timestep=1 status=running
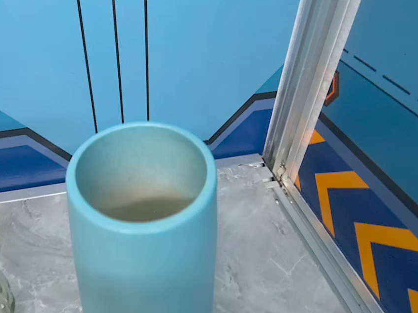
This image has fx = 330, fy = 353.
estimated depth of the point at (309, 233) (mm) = 441
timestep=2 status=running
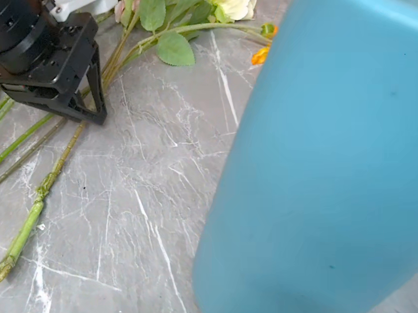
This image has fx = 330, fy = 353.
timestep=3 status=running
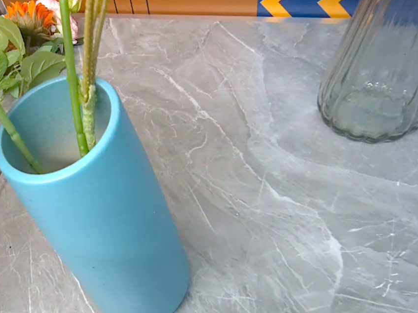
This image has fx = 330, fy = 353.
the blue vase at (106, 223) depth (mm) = 171
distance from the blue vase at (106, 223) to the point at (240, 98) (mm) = 339
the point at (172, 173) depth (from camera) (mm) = 408
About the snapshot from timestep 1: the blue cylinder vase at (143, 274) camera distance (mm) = 143
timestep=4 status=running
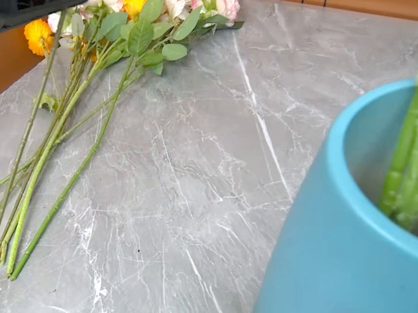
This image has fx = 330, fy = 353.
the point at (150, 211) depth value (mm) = 366
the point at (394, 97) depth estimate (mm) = 140
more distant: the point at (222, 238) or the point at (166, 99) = point at (166, 99)
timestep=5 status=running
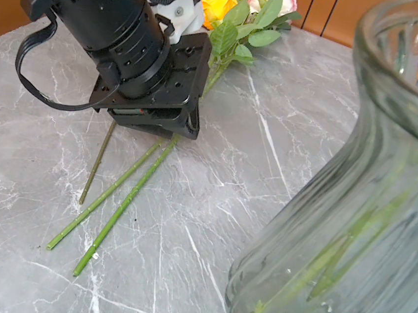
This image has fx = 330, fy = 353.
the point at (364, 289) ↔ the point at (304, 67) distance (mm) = 415
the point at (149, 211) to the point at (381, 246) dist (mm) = 209
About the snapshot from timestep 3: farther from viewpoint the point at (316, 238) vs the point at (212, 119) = point at (212, 119)
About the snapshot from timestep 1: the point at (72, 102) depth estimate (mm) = 403
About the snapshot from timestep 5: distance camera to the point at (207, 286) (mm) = 290
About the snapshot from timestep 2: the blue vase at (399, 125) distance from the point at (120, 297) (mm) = 214
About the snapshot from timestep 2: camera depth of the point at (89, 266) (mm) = 253
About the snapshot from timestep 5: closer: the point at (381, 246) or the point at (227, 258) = point at (381, 246)
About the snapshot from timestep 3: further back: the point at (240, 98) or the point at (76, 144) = point at (240, 98)
